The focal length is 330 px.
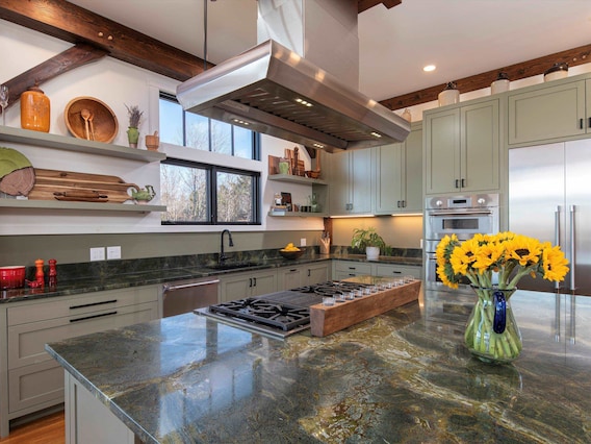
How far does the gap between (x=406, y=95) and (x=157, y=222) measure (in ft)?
11.1

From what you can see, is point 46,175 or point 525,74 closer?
point 46,175

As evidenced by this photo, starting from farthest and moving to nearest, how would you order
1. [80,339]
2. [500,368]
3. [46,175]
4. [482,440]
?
[46,175], [80,339], [500,368], [482,440]

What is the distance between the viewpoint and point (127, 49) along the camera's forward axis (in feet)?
9.31

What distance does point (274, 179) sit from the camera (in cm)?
436

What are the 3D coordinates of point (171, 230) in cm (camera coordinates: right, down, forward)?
(-123, 9, 329)

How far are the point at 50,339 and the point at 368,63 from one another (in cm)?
361

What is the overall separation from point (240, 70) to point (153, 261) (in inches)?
97.5

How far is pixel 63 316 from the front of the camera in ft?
7.21

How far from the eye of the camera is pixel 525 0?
8.28 feet

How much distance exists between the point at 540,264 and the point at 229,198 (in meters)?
3.35

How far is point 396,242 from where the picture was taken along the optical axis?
4.57 meters

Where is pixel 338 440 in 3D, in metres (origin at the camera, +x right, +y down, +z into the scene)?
(0.08, 0.41, 0.63)

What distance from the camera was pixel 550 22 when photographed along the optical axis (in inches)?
110

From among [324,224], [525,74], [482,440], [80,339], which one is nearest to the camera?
[482,440]

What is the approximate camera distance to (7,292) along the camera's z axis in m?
2.13

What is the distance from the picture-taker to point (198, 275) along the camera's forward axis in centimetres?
292

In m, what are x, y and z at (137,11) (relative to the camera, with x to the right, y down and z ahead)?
(-1.25, -1.66, 2.62)

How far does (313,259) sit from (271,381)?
3.47m

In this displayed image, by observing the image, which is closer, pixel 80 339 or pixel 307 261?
pixel 80 339

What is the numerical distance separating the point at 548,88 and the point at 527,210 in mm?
1090

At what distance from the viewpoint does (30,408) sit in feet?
6.96
